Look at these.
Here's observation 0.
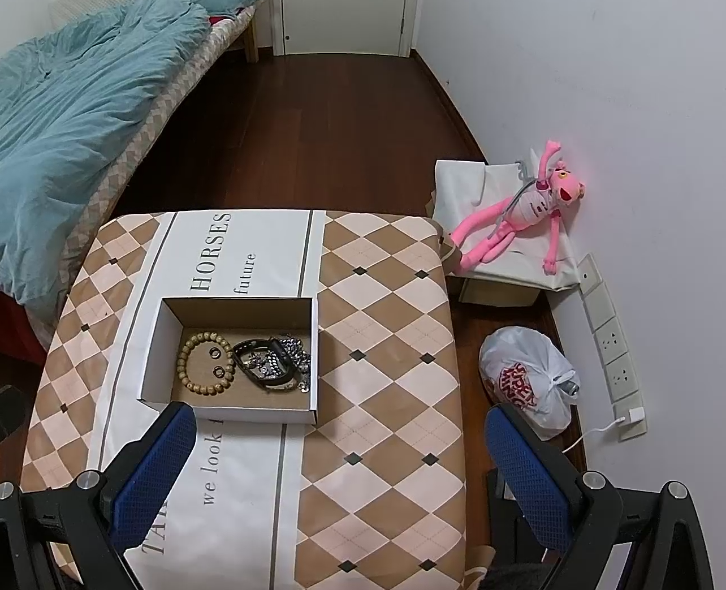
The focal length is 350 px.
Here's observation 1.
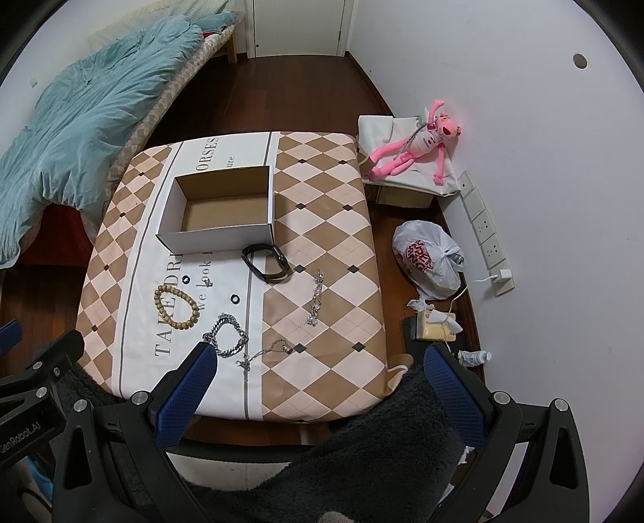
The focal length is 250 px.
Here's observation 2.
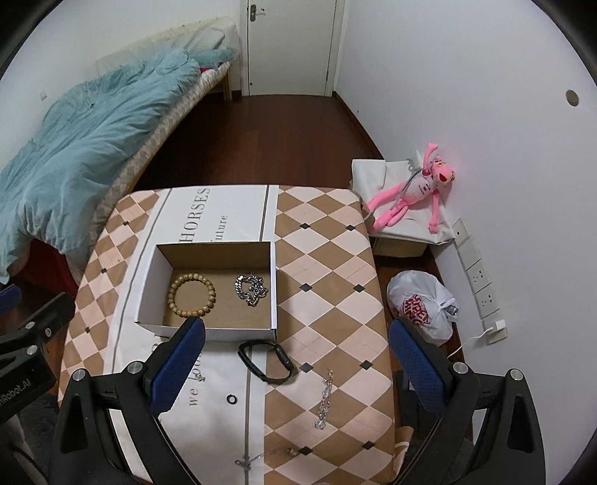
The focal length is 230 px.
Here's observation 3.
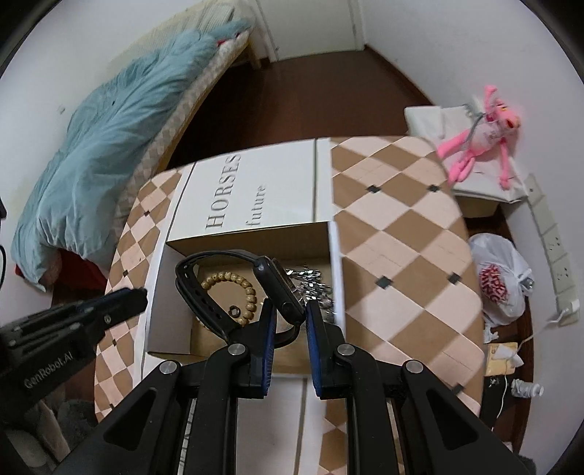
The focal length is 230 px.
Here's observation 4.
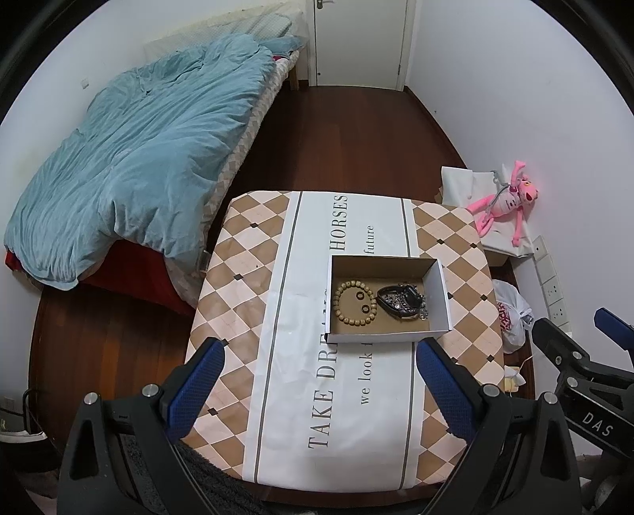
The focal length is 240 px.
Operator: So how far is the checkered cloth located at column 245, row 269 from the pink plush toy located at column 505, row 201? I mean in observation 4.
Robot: The direct distance between the checkered cloth located at column 245, row 269 and the pink plush toy located at column 505, row 201 works out to 948 millimetres.
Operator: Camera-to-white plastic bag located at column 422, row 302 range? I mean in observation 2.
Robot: In camera coordinates, the white plastic bag located at column 422, row 302 has a depth of 616 millimetres.
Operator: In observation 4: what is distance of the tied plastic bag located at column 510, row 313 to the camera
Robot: The camera is separated from the tied plastic bag located at column 510, row 313 by 621 millimetres.
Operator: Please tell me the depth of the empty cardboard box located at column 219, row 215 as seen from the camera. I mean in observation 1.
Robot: The camera's distance to the empty cardboard box located at column 219, row 215 comes out to 408 millimetres.
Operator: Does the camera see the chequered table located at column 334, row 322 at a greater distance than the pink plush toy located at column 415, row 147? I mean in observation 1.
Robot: no
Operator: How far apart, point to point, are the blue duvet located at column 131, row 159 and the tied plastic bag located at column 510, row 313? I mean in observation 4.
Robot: The Euclidean distance from the blue duvet located at column 131, row 159 to the tied plastic bag located at column 510, row 313 measures 1152 millimetres.
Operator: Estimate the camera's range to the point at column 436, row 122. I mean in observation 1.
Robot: The distance between the lens and the point at column 436, row 122 is 698 millimetres.
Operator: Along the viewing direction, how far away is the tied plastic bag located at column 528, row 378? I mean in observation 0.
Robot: The camera sees the tied plastic bag located at column 528, row 378 at a depth of 664 millimetres.
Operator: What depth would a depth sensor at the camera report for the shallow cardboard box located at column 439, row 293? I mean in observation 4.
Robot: Along the camera's viewing axis, the shallow cardboard box located at column 439, row 293 is 344 millimetres out.
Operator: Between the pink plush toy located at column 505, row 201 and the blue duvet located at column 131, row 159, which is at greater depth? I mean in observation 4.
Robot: Of the pink plush toy located at column 505, row 201 and the blue duvet located at column 131, row 159, the more distant from the viewpoint is the pink plush toy.
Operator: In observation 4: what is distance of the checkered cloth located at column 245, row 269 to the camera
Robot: The z-distance from the camera to the checkered cloth located at column 245, row 269 is 434 millimetres.
